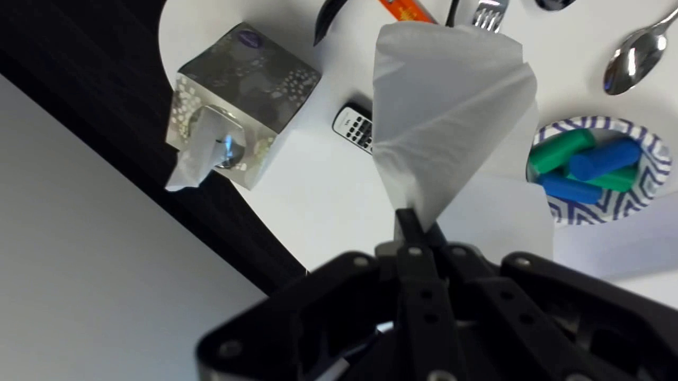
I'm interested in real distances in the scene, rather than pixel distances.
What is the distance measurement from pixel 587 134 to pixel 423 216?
0.352 meters

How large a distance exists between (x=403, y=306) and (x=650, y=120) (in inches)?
17.08

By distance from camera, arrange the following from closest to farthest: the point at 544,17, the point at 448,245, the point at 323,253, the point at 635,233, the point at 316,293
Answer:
the point at 316,293, the point at 448,245, the point at 544,17, the point at 635,233, the point at 323,253

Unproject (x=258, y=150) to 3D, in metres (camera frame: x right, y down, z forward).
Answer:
(-0.086, -0.043, 0.399)

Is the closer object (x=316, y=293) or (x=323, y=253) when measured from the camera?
(x=316, y=293)

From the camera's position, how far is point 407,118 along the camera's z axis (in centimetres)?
17.5

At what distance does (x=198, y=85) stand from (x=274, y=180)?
0.287m

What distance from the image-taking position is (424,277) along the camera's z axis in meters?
0.107

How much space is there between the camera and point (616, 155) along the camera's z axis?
405 mm

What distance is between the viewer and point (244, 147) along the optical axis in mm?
402

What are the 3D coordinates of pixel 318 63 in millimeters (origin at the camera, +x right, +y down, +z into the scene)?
(-29, -154, 468)

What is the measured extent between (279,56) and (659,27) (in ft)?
1.214

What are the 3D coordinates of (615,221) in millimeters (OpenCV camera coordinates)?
(343, 38, 489)

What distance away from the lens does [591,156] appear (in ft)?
1.341

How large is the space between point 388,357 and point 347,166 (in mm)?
492

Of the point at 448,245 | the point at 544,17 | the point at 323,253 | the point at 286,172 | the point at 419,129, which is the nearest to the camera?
the point at 448,245

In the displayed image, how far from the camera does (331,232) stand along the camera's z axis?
0.697 m

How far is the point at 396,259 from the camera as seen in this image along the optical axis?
125 mm

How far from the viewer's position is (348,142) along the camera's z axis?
21.18 inches

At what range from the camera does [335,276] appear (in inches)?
4.43

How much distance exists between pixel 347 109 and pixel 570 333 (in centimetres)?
40.8

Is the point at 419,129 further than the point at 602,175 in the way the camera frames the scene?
No
